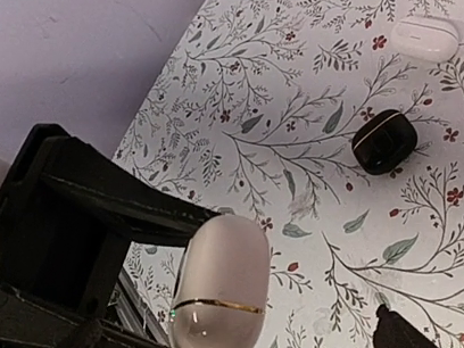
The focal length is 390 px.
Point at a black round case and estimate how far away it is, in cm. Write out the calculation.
Location: (384, 140)
Opposite edges: (359, 163), (410, 120)
Apparent size = √((410 - 359)² + (163 - 120)²) = 67 px
Actual size ≈ 5.3 cm
Depth = focal length · actual size / apparent size = 390 · 5.3 / 67 = 30.9 cm
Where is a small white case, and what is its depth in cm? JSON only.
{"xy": [425, 38], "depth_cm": 29.4}
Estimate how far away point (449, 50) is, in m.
0.286
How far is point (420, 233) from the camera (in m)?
0.259
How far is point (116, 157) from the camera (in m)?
0.645
